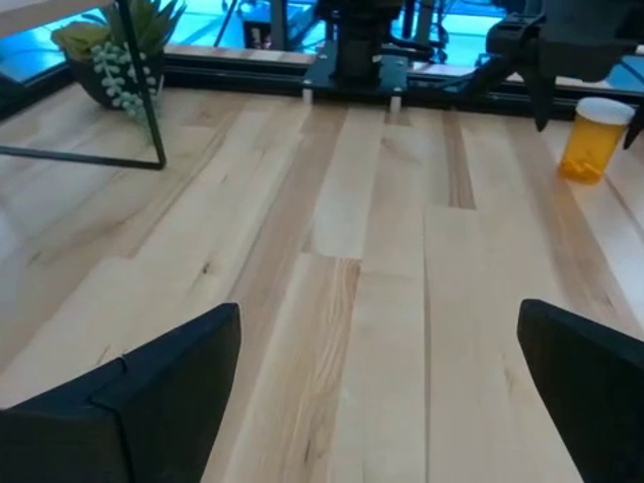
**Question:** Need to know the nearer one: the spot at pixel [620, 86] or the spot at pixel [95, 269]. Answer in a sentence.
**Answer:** It's the spot at pixel [95, 269].

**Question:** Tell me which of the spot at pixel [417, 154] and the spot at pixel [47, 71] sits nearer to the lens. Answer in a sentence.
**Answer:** The spot at pixel [417, 154] is in front.

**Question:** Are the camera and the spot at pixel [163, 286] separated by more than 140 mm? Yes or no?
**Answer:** yes

